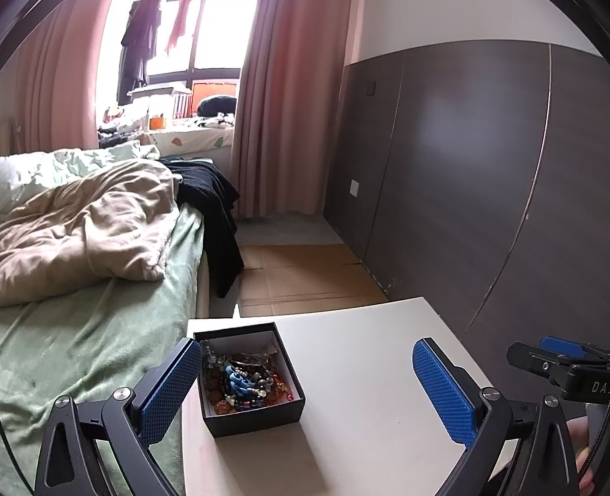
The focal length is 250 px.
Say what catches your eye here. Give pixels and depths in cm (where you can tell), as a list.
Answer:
- bed (78, 330)
- white table (365, 391): 28.4 cm
- small black box (249, 384): 24.4 cm

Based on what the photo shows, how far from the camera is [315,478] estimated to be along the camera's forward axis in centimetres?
17.7

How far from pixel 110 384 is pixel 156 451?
11.3cm

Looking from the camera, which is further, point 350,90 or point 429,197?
point 350,90

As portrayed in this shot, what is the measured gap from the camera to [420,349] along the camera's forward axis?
9.8 centimetres

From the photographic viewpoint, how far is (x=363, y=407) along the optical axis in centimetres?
26.3

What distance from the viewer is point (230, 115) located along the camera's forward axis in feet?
5.013

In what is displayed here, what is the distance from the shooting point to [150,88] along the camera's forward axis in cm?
125.4

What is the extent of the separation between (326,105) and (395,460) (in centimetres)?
170.4

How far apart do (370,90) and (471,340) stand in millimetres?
1306

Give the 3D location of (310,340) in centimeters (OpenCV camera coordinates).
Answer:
(0.8, 13.6, 35.5)

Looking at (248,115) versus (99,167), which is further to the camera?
(248,115)

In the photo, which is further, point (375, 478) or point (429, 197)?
point (429, 197)

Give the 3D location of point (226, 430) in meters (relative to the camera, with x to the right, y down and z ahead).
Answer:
(-0.082, 0.186, 0.200)

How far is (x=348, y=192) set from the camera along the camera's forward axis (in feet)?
5.032

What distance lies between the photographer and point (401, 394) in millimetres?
279

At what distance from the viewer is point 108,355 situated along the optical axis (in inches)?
9.88

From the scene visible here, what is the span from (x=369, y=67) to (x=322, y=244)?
1.138 meters
